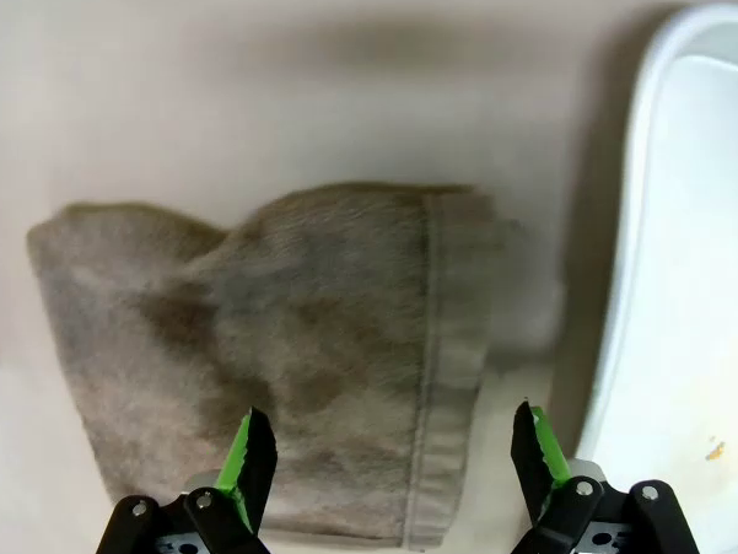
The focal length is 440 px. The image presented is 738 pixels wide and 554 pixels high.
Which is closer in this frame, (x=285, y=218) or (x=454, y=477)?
(x=285, y=218)

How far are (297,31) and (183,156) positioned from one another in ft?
0.178

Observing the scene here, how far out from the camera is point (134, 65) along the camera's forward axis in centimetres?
12.4

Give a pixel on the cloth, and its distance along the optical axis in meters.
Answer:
(290, 340), 0.143 meters

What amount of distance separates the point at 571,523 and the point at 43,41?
0.221 m

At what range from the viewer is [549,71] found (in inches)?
4.77

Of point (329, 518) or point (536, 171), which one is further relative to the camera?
point (329, 518)

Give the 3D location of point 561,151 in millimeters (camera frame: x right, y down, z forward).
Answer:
(61, -40, 130)

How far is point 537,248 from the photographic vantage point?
0.142m

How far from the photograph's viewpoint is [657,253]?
137mm

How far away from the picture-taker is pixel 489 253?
12.7 cm

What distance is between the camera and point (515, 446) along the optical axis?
0.125m

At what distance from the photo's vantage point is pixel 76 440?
0.186 m

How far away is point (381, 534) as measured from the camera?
0.583 feet

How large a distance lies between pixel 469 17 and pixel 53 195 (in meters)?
0.160

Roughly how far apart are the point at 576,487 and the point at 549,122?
0.105 meters

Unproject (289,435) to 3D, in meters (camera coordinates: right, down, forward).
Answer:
(-0.030, 0.059, 0.160)

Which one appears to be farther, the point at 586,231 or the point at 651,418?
the point at 651,418
